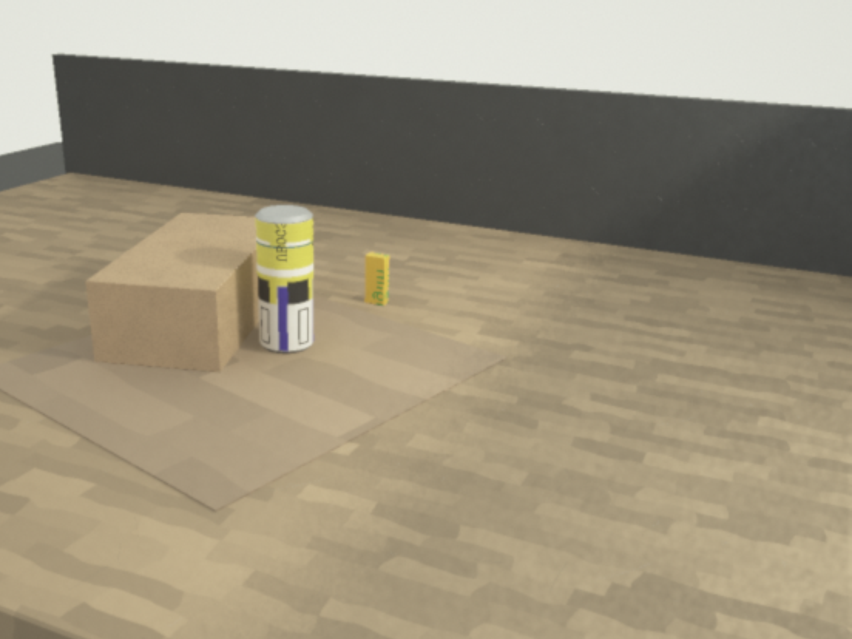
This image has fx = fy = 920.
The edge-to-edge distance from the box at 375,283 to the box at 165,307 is 3.8 inches.
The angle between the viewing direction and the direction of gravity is 69°.
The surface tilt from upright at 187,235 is 90°.
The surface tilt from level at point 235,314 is 90°.
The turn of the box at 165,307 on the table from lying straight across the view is 84°.
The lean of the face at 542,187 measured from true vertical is 0°.
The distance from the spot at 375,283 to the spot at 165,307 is 10.5 inches.
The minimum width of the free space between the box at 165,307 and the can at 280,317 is 0.7 inches.
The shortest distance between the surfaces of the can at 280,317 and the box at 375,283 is 4.9 inches.
